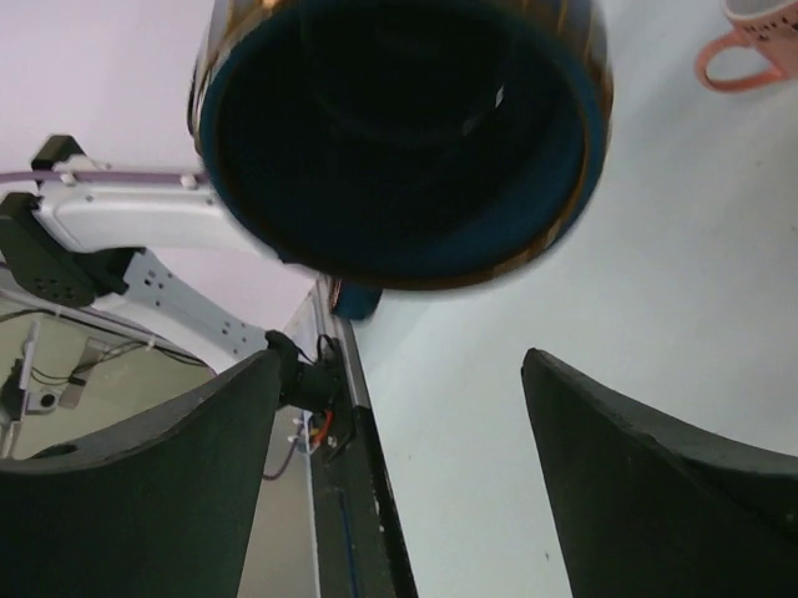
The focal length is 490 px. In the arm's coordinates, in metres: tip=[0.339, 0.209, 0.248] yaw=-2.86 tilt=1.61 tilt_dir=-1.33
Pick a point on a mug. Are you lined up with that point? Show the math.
Mug: pixel (766, 24)
Spot straight below the gripper: (741, 519)
Offset right in the image: about 0.150 m
Offset up in the image: about 0.213 m
Image right, in the arm's axes = (cos(yaw), sin(yaw)) = (cos(-2.86), sin(-2.86)) = (-0.961, -0.278)
Image up, in the arm's axes = (-sin(yaw), cos(yaw)) = (0.278, -0.961)
Move = offset right * image right + offset up * image up = 0.150 * (-0.961, -0.278) + 0.213 * (0.278, -0.961) = (-0.085, -0.246) m
Goal = tip + move = (0.339, 0.209) + (-0.085, -0.246) = (0.254, -0.037) m
Length of the move = sqrt((-0.085)^2 + (-0.246)^2) = 0.260 m
Lined up (within 0.02 m)? 0.260 >= 0.02, so no
